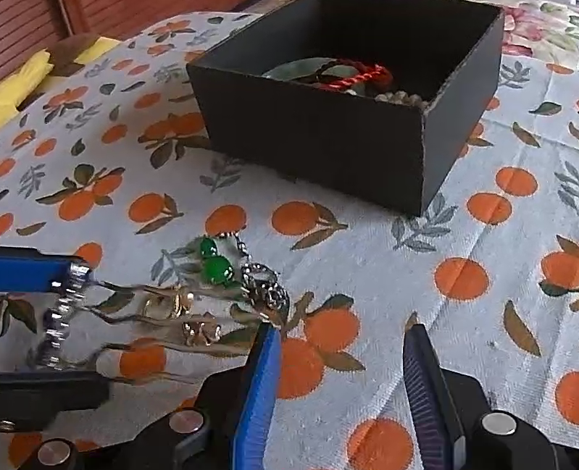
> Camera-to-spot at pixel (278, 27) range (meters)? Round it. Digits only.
0.25
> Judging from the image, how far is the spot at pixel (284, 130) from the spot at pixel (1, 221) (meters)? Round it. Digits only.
0.20
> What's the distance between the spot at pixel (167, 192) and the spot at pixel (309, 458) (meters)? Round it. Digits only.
0.16
